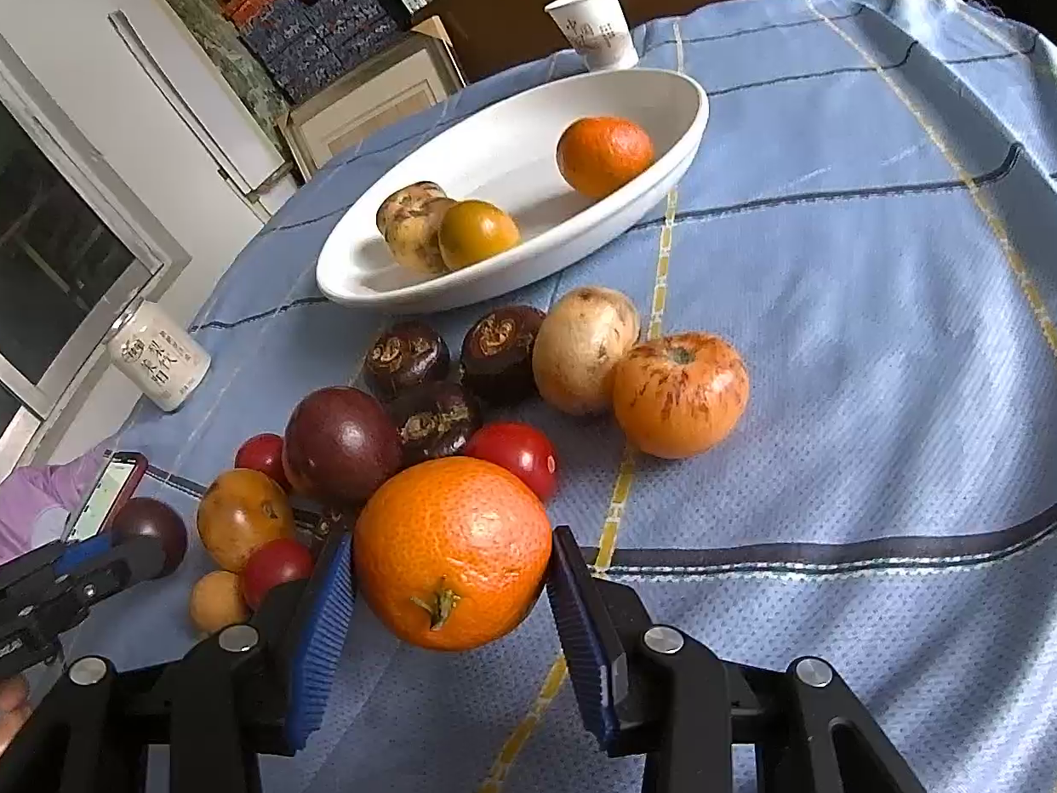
Prompt: In this image, is the large orange at pixel <452, 539> narrower than 55 mm? Return a boolean.
Response: true

Prompt: what's the real distance the white paper cup at pixel <589, 17> to the large orange at pixel <452, 539>
Report lengths in millimeters.
Response: ~480 mm

Prompt: farther from camera: the large orange at pixel <452, 539> or the white paper cup at pixel <589, 17>?
Response: the white paper cup

